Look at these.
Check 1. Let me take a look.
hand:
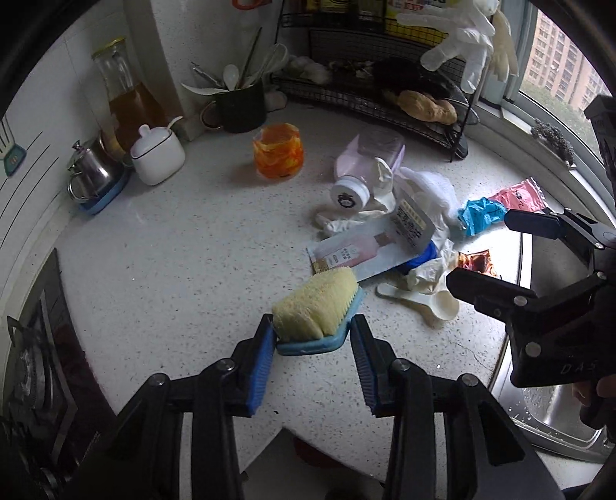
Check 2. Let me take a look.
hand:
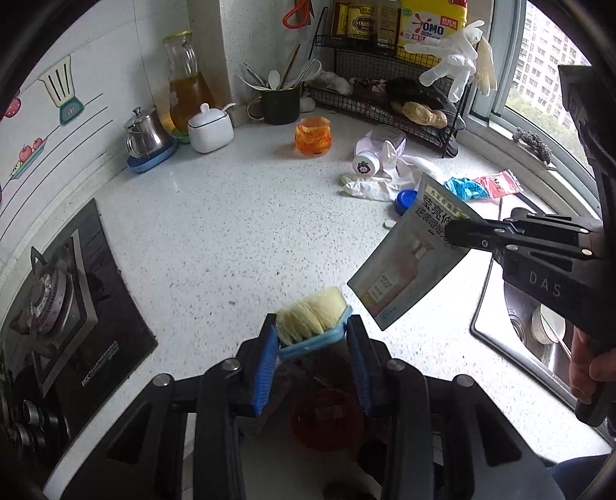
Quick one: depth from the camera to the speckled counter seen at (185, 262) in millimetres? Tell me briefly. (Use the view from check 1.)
223 mm, roughly.
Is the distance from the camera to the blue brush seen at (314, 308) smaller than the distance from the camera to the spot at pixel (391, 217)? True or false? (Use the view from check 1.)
True.
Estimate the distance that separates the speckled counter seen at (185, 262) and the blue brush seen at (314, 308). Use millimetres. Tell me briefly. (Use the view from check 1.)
Estimated: 178 mm.
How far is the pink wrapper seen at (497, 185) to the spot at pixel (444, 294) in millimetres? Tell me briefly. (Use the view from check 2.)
Roughly 262 mm in a straight line.
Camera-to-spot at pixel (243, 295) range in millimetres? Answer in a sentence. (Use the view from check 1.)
It's 204 mm away.
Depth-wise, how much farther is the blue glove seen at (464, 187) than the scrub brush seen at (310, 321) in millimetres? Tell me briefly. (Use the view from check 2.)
Roughly 175 mm farther from the camera.
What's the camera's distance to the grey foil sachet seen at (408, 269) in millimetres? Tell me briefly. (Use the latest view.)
163 mm, roughly.
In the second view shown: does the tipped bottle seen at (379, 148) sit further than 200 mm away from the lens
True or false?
True.
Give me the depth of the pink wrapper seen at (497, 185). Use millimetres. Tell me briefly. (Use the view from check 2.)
Roughly 303 mm.
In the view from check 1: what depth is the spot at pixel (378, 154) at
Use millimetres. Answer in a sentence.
It's 232 mm away.
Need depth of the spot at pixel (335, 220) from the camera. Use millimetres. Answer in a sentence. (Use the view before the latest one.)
The spot at pixel (335, 220) sits about 230 mm away.
